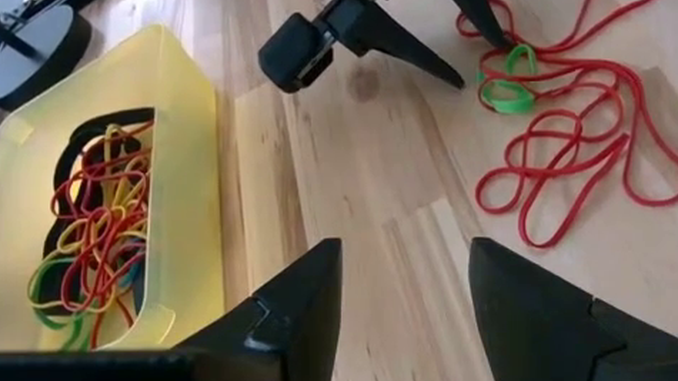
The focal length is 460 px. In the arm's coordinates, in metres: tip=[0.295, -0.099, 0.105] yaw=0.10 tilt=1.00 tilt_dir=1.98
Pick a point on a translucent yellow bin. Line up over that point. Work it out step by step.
Translucent yellow bin: pixel (146, 76)
Spot straight below the gripper: (512, 359)
Gap right in the picture ≈ -0.252 m
Gap up in the picture ≈ 0.237 m
Picture right, in the arm's axes = (cos(yaw), sin(yaw)) = (cos(0.10), sin(0.10)) = (0.995, 0.100)
Picture up, in the arm's axes = (-sin(yaw), cos(yaw)) = (-0.100, 0.995)
Move = gap right × picture right + gap up × picture up = -0.252 × (0.995, 0.100) + 0.237 × (-0.100, 0.995) = (-0.274, 0.211) m
Target = tip + move = (0.295, -0.099) + (-0.274, 0.211) = (0.021, 0.112) m
Distance to move = √((-0.274)² + 0.211²) = 0.346 m
Lined up already (within 0.02 m)? 0.346 ≥ 0.02, so no
